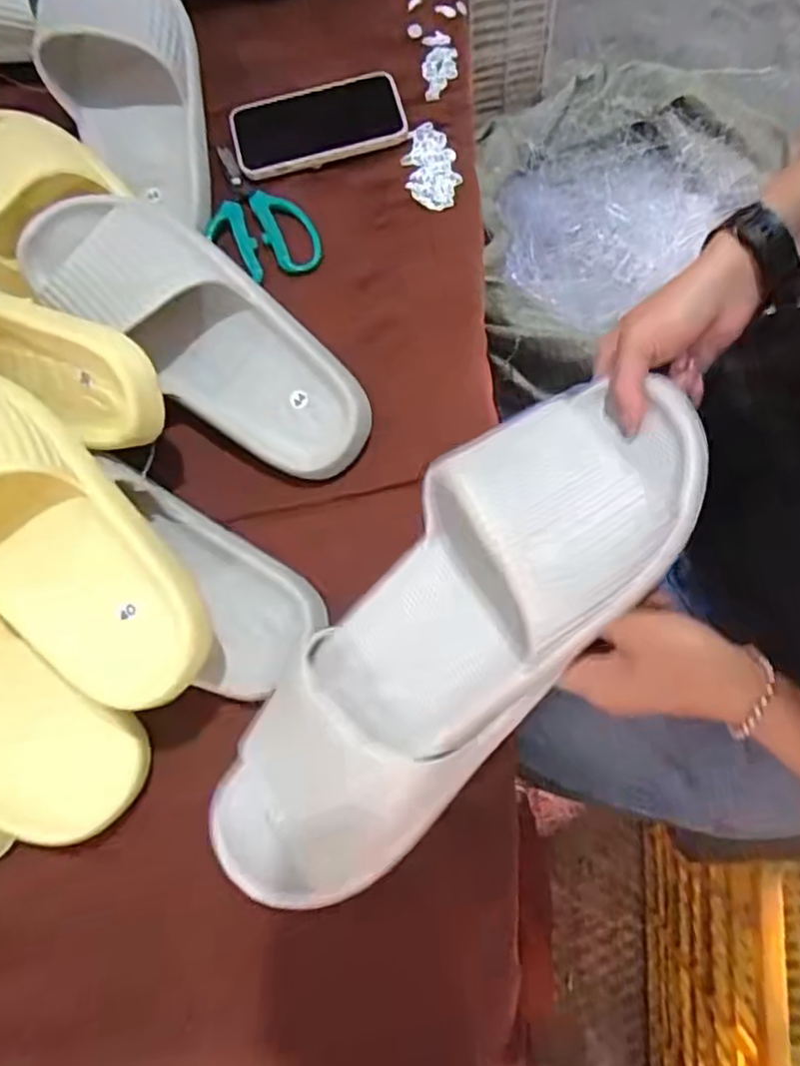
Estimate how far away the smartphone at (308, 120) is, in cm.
57.3
